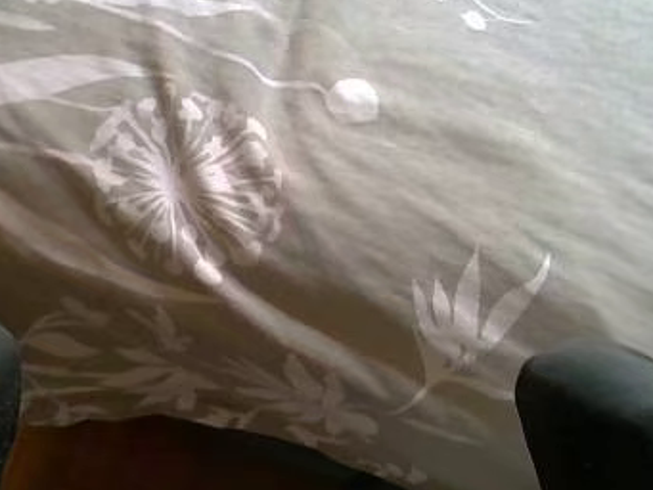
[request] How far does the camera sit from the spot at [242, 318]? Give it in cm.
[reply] 31.4 centimeters.
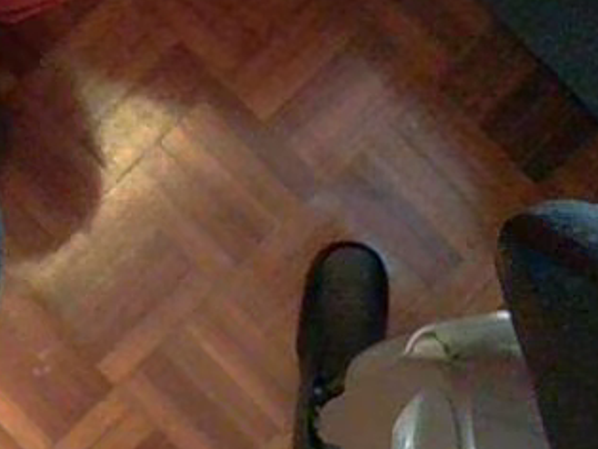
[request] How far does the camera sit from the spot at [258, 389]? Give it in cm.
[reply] 64.9 centimeters.
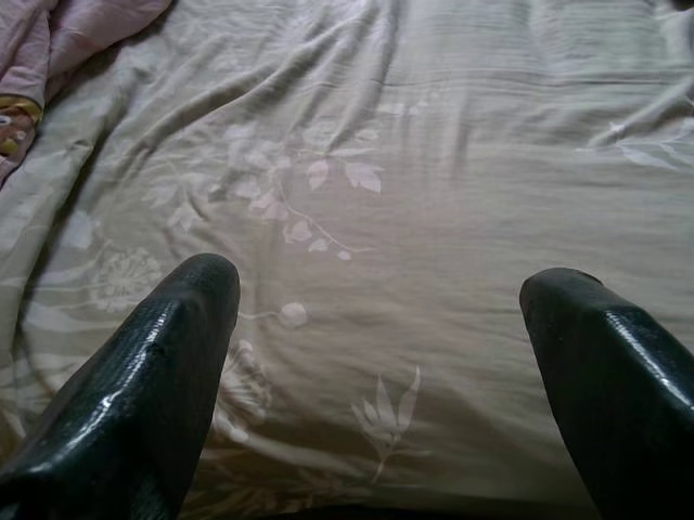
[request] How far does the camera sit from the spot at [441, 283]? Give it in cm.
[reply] 32.5 centimeters.
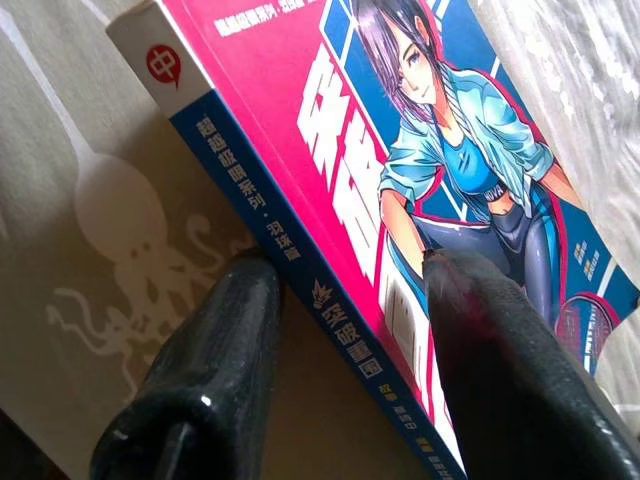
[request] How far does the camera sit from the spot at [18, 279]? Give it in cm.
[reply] 9.1 centimeters.
